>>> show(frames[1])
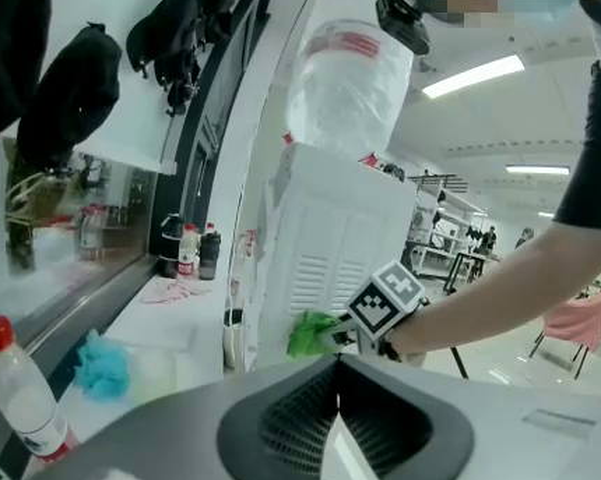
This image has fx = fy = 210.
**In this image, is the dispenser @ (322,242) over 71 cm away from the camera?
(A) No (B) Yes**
A

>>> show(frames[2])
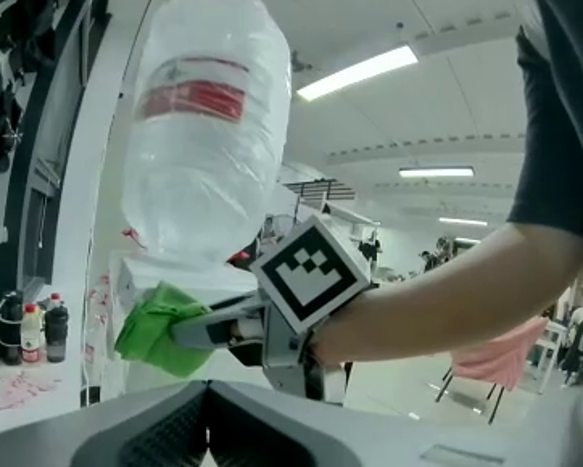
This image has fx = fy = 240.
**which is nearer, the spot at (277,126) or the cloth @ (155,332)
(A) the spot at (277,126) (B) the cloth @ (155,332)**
B

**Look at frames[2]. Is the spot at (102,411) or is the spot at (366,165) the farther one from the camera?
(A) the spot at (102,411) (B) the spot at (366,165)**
B

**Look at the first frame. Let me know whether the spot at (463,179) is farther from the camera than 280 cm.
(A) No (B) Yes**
B

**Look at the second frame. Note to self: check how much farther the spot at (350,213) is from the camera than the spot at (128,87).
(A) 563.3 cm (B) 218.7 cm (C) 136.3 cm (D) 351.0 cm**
B

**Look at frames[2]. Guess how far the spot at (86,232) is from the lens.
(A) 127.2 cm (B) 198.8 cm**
A

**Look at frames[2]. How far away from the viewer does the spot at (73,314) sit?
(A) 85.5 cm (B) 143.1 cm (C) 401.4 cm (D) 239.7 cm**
A

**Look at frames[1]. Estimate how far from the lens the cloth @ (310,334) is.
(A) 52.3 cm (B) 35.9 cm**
B

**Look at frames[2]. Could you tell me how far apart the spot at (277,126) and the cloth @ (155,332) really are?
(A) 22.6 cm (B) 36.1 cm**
B

